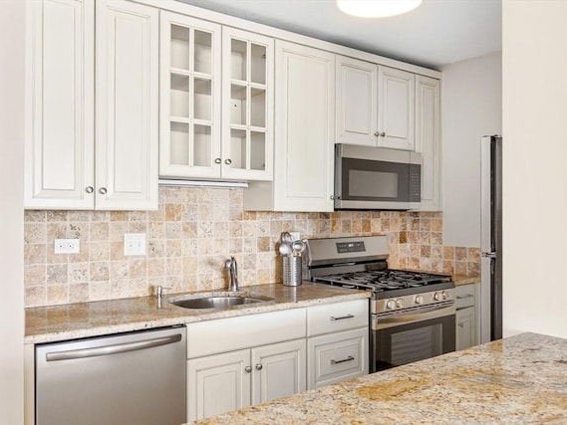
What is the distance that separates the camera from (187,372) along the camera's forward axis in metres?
2.29

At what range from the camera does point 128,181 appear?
245 cm

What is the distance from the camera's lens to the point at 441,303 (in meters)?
3.35

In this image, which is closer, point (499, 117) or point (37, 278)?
point (37, 278)

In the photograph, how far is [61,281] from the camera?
2551 mm

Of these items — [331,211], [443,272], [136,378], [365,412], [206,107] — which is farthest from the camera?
[443,272]

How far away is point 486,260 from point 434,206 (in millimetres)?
669

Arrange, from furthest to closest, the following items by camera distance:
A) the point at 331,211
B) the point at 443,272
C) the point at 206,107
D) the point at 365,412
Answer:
1. the point at 443,272
2. the point at 331,211
3. the point at 206,107
4. the point at 365,412

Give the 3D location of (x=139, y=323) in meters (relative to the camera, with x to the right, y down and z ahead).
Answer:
(-0.60, 0.46, 2.14)

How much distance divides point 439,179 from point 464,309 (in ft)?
3.21

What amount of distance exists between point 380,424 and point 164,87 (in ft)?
6.81

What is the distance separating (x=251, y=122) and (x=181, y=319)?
3.98ft

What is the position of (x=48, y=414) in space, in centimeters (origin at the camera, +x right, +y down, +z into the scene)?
(-88, 75, 192)

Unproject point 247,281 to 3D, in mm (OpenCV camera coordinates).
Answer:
(-223, 427, 3222)

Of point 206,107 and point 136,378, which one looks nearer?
point 136,378

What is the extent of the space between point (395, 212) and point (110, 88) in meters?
2.46

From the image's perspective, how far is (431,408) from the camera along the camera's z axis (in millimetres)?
978

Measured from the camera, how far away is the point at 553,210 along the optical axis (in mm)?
1620

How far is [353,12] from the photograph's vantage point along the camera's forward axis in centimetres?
214

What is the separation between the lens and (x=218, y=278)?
10.1 ft

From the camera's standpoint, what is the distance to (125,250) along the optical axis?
2.75 m

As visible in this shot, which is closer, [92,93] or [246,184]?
[92,93]

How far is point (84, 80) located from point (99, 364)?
1243 millimetres
